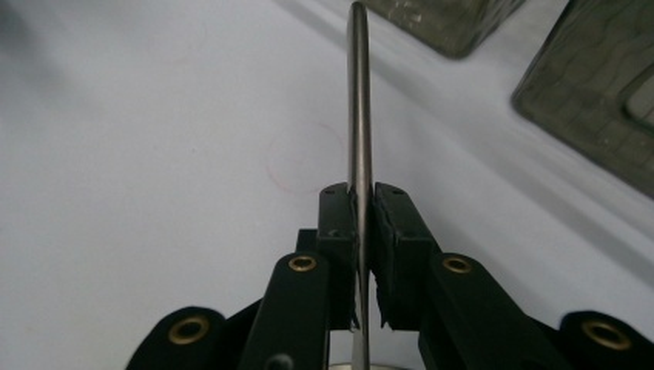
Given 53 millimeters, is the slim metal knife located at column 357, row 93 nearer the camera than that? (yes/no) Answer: no
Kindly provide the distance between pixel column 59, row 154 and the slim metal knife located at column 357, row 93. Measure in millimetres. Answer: 182
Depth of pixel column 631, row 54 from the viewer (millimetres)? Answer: 106
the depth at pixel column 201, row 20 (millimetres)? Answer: 210
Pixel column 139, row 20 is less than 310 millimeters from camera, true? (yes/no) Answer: yes
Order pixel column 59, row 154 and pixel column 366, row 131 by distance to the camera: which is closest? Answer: pixel column 366, row 131
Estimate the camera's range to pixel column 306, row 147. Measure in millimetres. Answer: 168
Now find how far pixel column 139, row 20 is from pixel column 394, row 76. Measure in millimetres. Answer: 171
